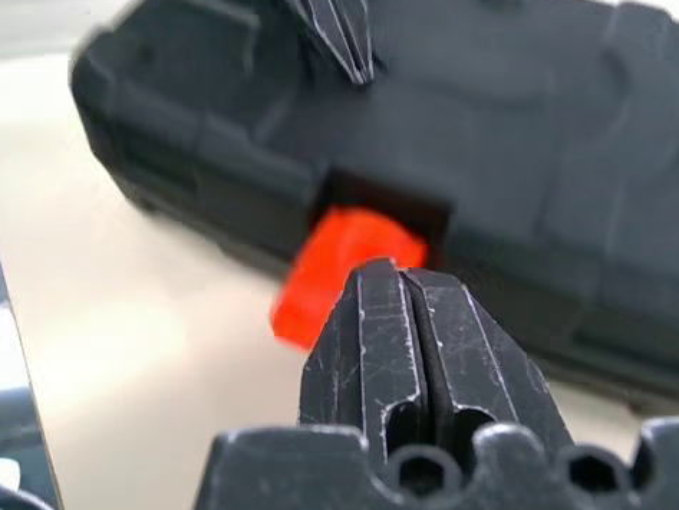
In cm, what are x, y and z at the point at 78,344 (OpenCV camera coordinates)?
(-9.0, 3.1, 19.8)

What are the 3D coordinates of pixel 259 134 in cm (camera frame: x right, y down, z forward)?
(-2.3, -3.5, 16.5)

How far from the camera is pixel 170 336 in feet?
0.653

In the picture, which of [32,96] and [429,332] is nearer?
[429,332]

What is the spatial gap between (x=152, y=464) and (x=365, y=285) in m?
0.129

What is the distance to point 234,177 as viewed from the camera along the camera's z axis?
167 mm

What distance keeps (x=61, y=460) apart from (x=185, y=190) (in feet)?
0.304

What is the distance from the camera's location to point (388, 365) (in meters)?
0.065

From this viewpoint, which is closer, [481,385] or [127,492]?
[481,385]

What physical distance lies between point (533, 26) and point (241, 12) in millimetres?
97

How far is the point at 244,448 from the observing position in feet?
0.169

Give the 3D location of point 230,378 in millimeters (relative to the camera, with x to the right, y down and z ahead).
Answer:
(-36, 41, 190)

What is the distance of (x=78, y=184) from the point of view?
239 mm

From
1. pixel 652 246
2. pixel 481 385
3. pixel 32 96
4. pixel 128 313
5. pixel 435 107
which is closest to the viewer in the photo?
pixel 481 385

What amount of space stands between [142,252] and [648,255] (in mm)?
172

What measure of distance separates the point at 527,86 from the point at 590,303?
71 millimetres

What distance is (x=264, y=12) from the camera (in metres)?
0.189

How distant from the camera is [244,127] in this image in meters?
0.167

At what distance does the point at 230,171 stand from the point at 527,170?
0.084 meters

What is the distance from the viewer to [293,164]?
158 mm

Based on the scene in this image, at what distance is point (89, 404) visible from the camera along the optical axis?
18.6cm

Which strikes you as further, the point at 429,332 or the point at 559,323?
the point at 559,323

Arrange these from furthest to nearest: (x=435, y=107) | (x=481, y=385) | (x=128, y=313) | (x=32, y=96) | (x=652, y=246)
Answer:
(x=32, y=96)
(x=128, y=313)
(x=435, y=107)
(x=652, y=246)
(x=481, y=385)
